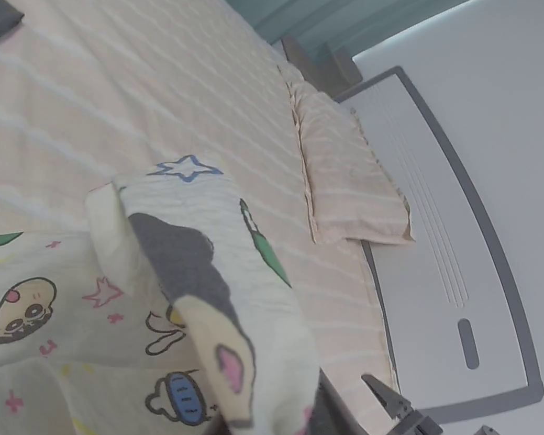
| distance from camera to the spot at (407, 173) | 97 cm |
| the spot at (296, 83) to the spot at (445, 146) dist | 62 cm |
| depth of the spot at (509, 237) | 67 cm |
